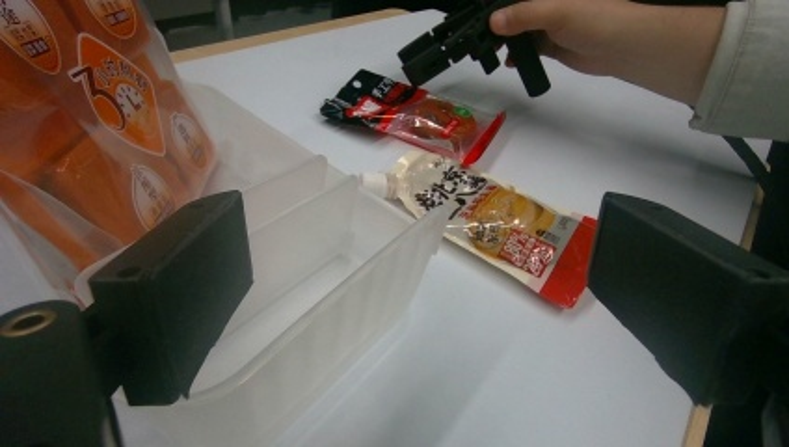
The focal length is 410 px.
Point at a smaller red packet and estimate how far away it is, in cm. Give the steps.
Pixel: (382, 105)
Opposite edges: (337, 93), (490, 140)
Apparent size = sqrt((490 - 337)^2 + (140 - 93)^2) = 160 px
True size ≈ 14.8 cm
Depth = focal length * true size / apparent size = 410 * 14.8 / 160 = 37.9 cm
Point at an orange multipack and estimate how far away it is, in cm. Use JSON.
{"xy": [108, 157], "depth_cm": 17.1}
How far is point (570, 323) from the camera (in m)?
0.242
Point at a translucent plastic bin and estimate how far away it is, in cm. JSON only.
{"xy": [341, 248], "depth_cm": 24.8}
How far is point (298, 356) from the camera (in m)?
0.128
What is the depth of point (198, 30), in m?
2.002
